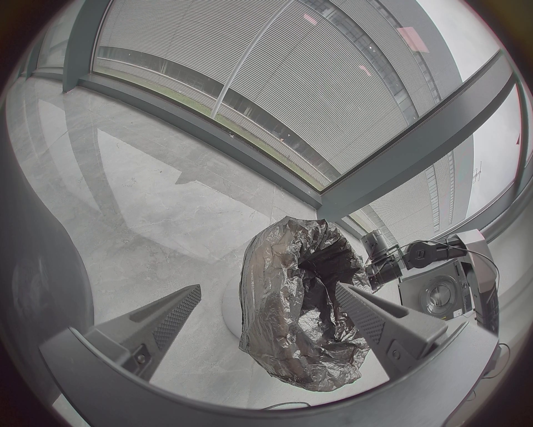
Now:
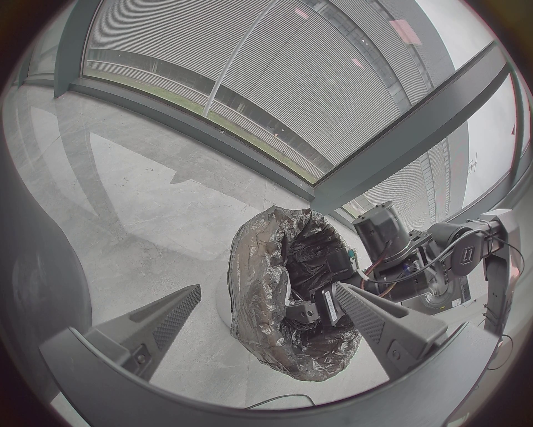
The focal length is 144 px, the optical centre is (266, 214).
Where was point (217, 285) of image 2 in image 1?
[224, 292]
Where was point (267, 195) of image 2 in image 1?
[275, 202]
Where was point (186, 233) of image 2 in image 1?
[194, 238]
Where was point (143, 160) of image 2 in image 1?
[152, 161]
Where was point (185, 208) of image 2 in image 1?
[193, 213]
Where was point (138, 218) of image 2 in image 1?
[145, 220]
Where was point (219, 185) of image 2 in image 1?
[228, 190]
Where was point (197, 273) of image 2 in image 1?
[203, 280]
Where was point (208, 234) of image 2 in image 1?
[216, 239]
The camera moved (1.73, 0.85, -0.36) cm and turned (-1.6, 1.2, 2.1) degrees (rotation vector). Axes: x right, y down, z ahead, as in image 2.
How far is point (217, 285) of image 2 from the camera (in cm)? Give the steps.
In image 1: (224, 292)
Lens distortion: too large to triangulate
Depth ≈ 31.1 cm
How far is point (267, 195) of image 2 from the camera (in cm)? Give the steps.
In image 1: (275, 202)
Lens distortion: small
Corrected for the turn = (275, 202) rotated by (1.6, -1.2, -2.1) degrees = (271, 198)
Parallax in x = 271 − 267 = 4 px, too small to triangulate
Depth ≈ 57.2 cm
